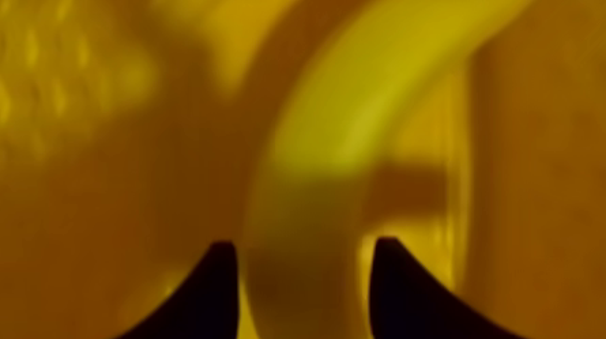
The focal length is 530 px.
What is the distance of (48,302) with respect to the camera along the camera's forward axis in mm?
149

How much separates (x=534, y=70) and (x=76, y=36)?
0.467ft

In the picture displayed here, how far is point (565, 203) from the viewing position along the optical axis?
0.471ft

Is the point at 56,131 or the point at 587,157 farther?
the point at 56,131

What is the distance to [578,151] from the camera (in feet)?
0.446

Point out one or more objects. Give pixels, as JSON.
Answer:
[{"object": "single banana", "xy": [384, 76]}]

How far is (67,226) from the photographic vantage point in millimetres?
158

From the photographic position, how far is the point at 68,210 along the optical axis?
0.519 feet

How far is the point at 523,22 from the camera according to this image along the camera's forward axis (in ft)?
0.488

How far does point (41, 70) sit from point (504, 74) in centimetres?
14.5

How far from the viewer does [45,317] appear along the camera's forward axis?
5.80 inches

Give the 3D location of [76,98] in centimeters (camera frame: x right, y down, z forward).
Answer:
(-7.2, -2.2, 15.6)

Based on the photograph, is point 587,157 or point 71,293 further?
point 71,293

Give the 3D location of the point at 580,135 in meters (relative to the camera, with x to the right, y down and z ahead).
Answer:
(0.079, -0.009, 0.134)

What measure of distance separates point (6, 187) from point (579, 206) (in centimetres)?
16.9

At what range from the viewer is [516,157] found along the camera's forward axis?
0.528 ft

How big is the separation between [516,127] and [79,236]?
0.146 m
